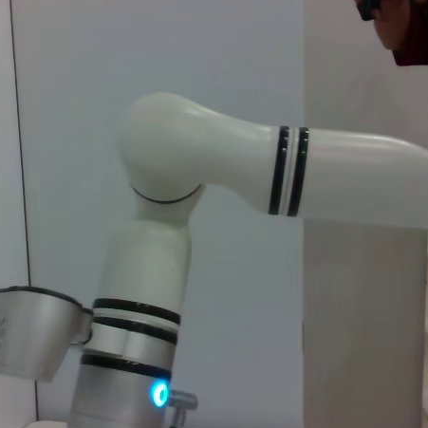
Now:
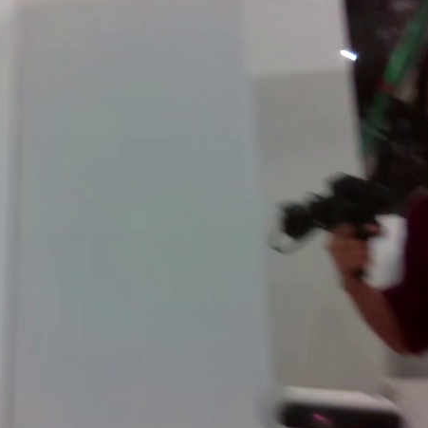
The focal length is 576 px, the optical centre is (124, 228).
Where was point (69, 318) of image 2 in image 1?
[65, 96]
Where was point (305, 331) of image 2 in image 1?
[334, 91]
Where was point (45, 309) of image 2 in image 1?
[37, 88]
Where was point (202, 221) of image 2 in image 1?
out of view
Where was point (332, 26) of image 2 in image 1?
out of view
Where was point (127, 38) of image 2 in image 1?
out of view
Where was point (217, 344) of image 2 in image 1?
[229, 114]
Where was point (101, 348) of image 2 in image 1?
[102, 128]
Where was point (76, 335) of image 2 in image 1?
[74, 115]
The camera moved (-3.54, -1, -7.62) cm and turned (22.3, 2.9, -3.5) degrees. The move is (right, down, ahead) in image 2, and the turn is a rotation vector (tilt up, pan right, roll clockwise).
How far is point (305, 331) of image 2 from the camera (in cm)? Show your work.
In image 1: (334, 91)
Lens distortion: small
Corrected for the turn = (334, 91) rotated by (-22.3, -2.9, 3.5) degrees = (300, 331)
Disparity in x = 300 - 305 = -5 px, too small to triangulate
Depth ≈ 165.9 cm
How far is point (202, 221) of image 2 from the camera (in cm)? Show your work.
In image 1: out of view, so can't triangulate
Depth ≈ 87.1 cm
